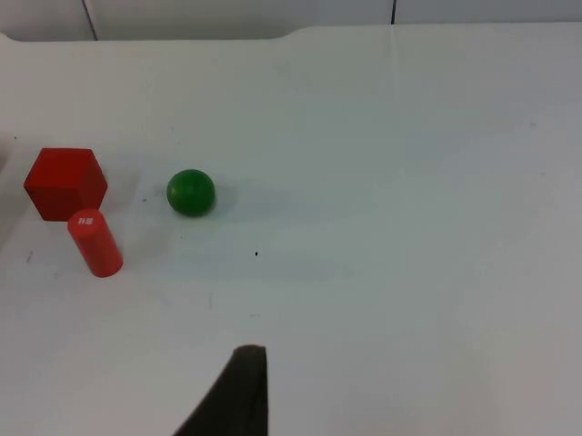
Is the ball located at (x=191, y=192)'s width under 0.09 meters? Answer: Yep.
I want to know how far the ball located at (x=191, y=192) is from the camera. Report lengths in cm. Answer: 49.7 centimeters.
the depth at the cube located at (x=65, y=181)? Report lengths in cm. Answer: 48.8 centimeters.
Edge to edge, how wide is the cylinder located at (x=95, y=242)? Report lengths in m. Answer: 0.029 meters.
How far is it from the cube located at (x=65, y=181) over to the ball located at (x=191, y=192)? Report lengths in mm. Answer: 108 millimeters.
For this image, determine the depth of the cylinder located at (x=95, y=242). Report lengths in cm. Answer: 44.3 centimeters.
